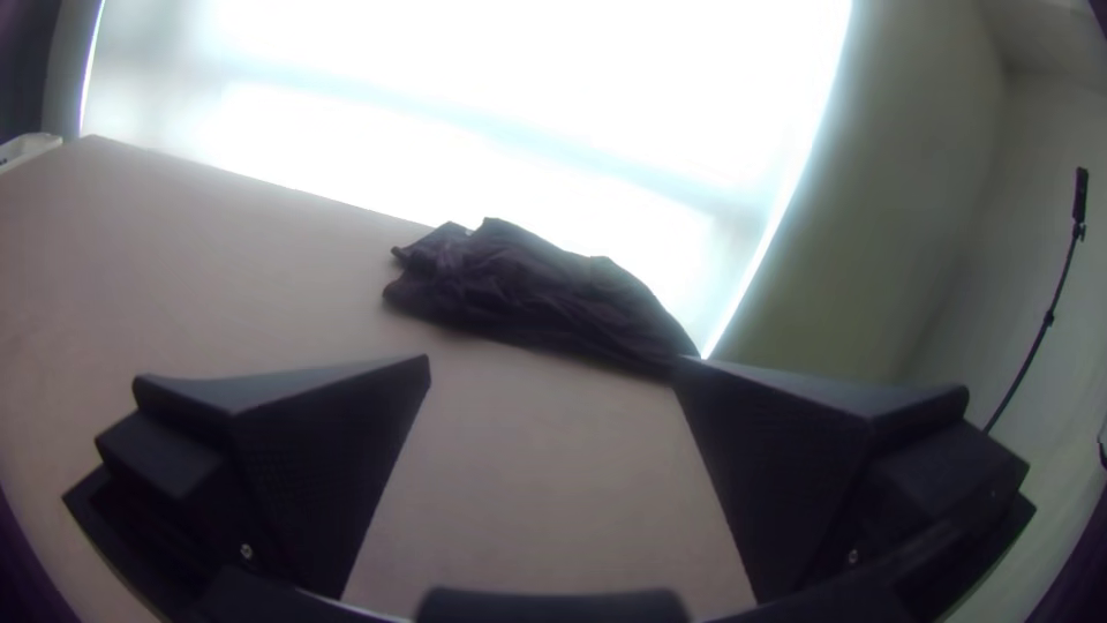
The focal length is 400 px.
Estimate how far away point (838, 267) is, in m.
0.70
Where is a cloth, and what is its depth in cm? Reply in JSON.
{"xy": [535, 290], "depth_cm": 40.4}
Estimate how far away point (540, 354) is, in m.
0.35
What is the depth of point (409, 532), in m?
0.16
